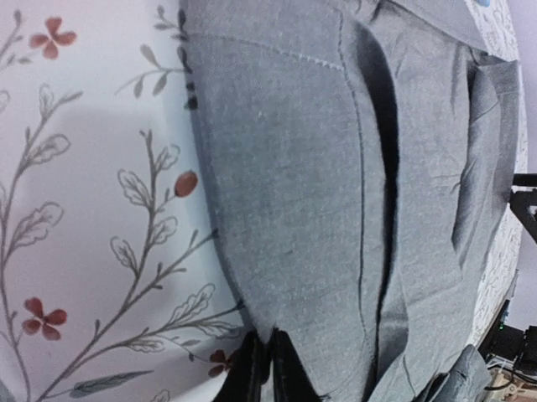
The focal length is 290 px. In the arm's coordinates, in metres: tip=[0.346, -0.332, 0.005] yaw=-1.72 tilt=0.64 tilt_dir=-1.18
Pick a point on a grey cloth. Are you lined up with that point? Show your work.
Grey cloth: at (340, 126)
Going straight down, the gripper lands at: (261, 336)
Gap right in the picture ≈ 0.014 m
Gap up in the picture ≈ 0.073 m
Picture right, in the arm's axes = (cos(yaw), sin(yaw)) = (cos(-1.72), sin(-1.72)) = (-0.149, -0.989)
Picture up, in the arm's axes = (-sin(yaw), cos(yaw)) = (0.989, -0.149)
Move = gap right · picture right + gap up · picture up = 0.014 · (-0.149, -0.989) + 0.073 · (0.989, -0.149) = (0.070, -0.025) m
Goal = tip + move = (0.346, -0.332) + (0.070, -0.025) = (0.416, -0.357) m
Distance to move = √(0.070² + (-0.025)²) = 0.074 m
Lined up (within 0.02 m)? 0.074 ≥ 0.02, so no
